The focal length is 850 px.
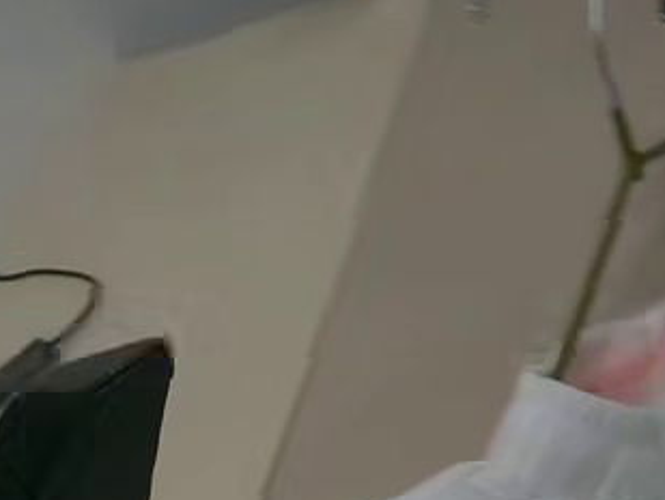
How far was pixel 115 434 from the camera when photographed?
8.2 centimetres

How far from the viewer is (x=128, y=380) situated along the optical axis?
87mm

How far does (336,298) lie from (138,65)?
559mm

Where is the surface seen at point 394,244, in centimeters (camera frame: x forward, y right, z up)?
(50.0, 3.7, 0.2)

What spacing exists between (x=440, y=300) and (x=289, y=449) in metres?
0.111

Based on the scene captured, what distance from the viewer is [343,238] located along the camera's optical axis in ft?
1.738

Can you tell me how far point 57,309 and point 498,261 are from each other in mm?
334

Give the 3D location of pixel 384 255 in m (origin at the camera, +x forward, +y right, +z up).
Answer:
(0.498, 0.031, -0.004)

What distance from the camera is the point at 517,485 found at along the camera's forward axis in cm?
29.4

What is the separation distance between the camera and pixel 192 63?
88.9 cm

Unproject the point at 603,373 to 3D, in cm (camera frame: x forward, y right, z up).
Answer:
(34.6, 11.4, -5.2)

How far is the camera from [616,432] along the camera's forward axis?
0.957 feet

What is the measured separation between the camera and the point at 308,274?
0.515 m

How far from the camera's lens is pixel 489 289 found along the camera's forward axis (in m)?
0.432

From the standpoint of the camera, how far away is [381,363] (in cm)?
42.7

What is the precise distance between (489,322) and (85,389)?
34.8 cm
